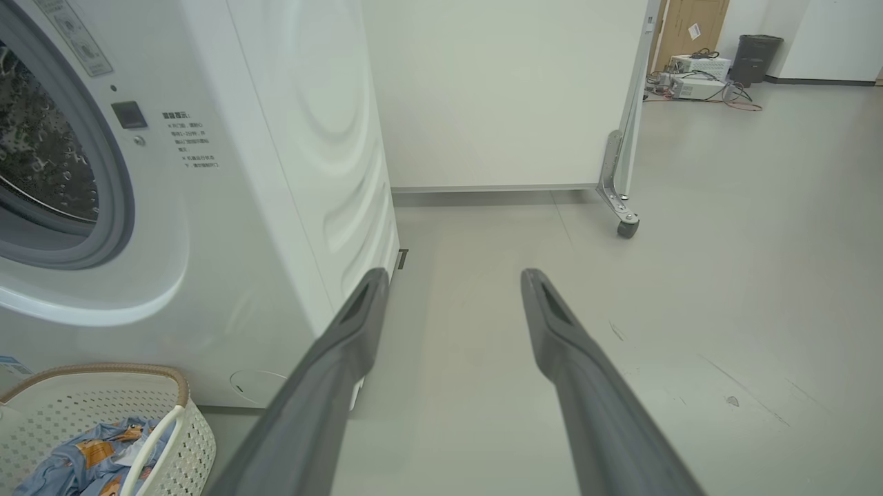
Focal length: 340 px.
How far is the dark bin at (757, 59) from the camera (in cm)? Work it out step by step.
True span ≈ 21.9 cm
Edge pixels: (737, 49), (769, 65)
Span in pixels = √((769 - 737)² + (65 - 49)²) = 36 px
Depth = focal length × true span / span in pixels = 340 × 21.9 / 36 = 206.8 cm
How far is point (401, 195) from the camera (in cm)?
112.9
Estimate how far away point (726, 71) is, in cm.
208.3
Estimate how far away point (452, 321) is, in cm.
67.5
